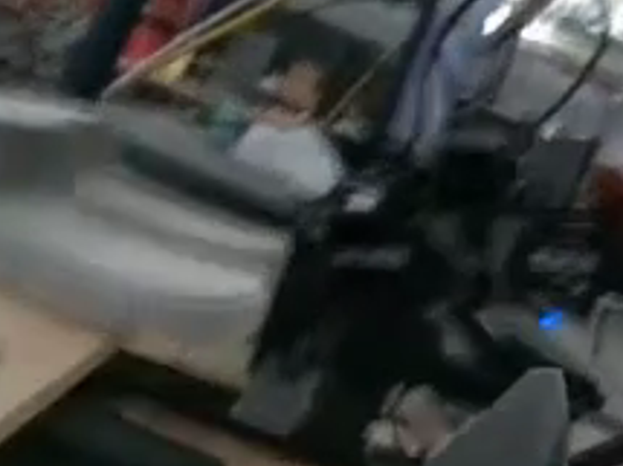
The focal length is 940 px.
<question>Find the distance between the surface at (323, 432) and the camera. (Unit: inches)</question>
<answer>24.4</answer>
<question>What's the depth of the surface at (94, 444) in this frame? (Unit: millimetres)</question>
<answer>498</answer>
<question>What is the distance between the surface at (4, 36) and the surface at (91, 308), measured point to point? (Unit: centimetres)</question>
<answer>303.9</answer>
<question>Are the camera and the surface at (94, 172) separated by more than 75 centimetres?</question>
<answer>No.</answer>
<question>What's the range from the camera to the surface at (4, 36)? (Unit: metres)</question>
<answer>3.311</answer>
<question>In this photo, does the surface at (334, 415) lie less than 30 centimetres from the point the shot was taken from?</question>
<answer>No.</answer>
